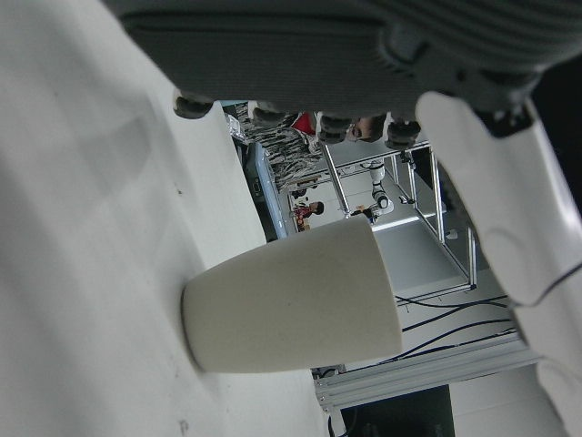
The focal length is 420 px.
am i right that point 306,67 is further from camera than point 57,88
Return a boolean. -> false
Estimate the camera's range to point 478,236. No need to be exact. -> 3 inches
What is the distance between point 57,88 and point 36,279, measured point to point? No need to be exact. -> 3 inches
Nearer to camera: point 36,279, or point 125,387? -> point 36,279
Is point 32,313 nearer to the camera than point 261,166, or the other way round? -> point 32,313
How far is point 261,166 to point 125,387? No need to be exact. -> 25 inches
